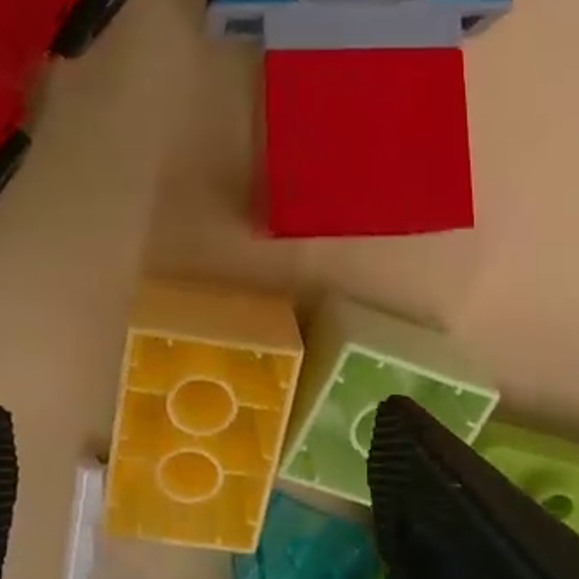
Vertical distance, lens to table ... 131 millimetres.
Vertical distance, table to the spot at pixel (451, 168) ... 25 millimetres.
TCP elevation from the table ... 52 millimetres.
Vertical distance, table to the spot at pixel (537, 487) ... 18 millimetres.
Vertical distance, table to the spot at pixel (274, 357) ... 18 millimetres.
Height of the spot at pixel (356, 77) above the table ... 20 millimetres.
